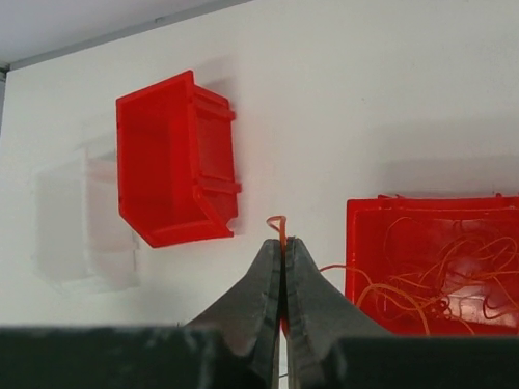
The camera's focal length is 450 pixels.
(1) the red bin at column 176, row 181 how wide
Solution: around 13.3 centimeters
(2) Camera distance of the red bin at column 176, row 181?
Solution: around 57.0 centimeters
